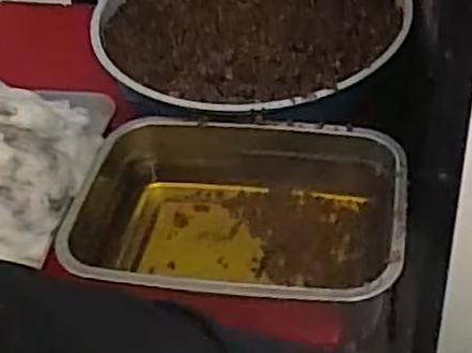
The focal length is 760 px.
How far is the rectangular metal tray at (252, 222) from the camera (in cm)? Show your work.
Edge pixels: (62, 219), (406, 244)
True size: about 23.3 cm
Apparent size = sqrt((406 - 62)^2 + (244 - 219)^2) = 345 px
Depth = focal length * true size / apparent size = 760 * 23.3 / 345 = 51.3 cm
